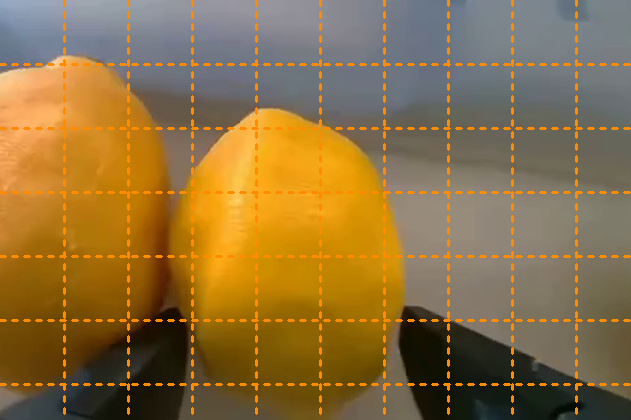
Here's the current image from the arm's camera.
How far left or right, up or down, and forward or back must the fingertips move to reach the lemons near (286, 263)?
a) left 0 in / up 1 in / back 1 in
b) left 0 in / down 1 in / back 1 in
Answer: a)
